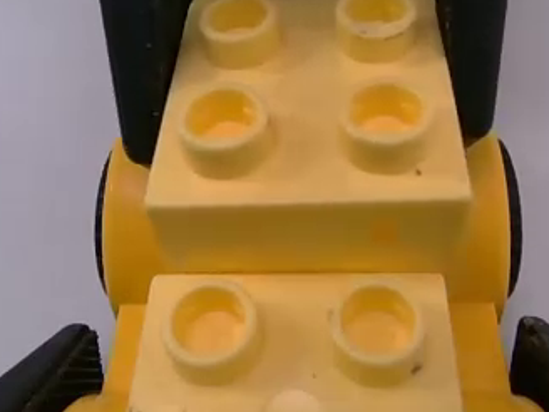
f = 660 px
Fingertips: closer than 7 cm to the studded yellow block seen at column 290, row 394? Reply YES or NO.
YES
